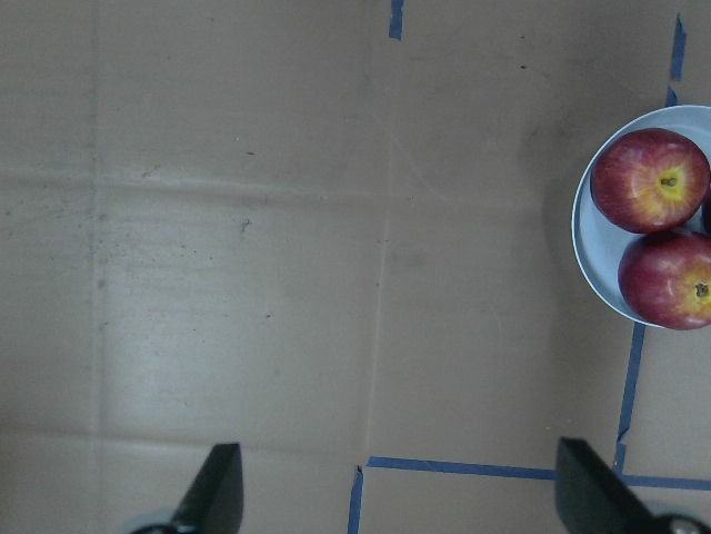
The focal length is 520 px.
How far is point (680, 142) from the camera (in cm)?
36.8
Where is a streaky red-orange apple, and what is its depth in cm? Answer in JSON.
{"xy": [650, 178], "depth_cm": 36.7}
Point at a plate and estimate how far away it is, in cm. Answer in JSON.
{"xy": [601, 244], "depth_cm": 43.4}
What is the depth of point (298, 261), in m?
0.45
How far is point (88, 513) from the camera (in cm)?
47.5
